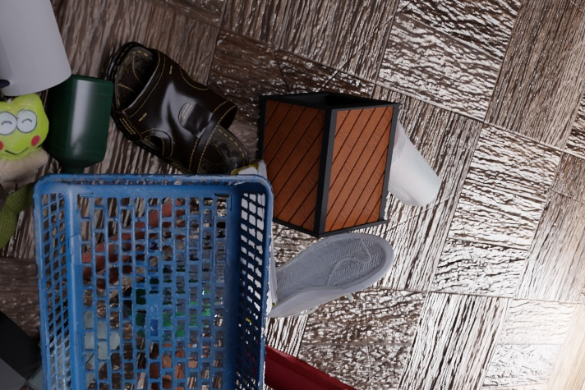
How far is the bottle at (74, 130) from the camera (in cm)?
87.1
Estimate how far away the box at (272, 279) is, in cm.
103.4
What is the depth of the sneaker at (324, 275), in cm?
112.0
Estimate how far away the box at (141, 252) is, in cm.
97.8
